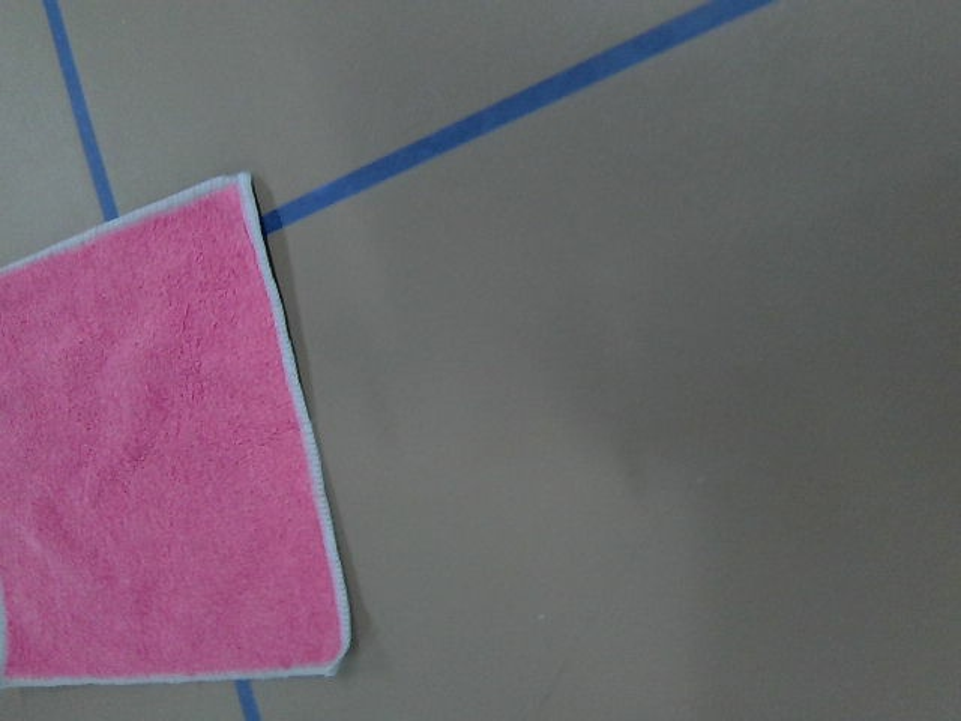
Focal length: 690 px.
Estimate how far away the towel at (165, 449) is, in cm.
36.1
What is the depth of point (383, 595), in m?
0.316
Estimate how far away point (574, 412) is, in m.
0.279
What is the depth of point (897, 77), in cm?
23.2
